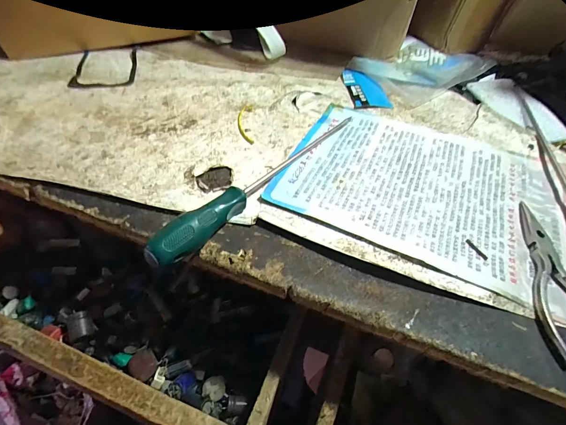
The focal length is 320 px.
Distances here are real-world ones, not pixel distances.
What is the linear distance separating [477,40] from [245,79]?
376 mm

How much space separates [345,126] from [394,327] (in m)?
0.253

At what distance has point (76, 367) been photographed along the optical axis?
26.6 centimetres

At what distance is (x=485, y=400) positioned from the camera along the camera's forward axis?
32.2 cm

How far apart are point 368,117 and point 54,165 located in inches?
14.07

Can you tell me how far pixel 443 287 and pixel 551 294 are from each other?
9.5cm

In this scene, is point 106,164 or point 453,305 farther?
point 106,164

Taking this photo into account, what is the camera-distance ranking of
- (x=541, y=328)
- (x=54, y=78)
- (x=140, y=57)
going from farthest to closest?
(x=140, y=57)
(x=54, y=78)
(x=541, y=328)

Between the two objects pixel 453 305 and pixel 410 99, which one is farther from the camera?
pixel 410 99

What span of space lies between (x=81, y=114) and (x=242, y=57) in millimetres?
244

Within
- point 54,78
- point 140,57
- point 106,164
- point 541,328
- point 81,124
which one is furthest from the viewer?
point 140,57

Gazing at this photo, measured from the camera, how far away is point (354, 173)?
13.27 inches

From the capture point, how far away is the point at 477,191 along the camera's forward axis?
332 millimetres

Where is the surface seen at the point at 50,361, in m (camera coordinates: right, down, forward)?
(-0.195, 0.125, 0.268)

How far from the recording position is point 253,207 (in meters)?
0.299

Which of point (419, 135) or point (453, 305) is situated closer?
point (453, 305)

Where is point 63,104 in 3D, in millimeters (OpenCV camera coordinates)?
(-263, -130, 384)

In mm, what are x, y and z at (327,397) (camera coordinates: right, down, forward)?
(39, 163, 280)

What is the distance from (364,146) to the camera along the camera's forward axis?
0.369 m

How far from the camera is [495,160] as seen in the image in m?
0.358

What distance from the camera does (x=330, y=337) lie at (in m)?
0.310

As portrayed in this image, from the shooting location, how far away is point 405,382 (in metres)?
0.332

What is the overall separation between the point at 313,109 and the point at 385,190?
0.160 metres
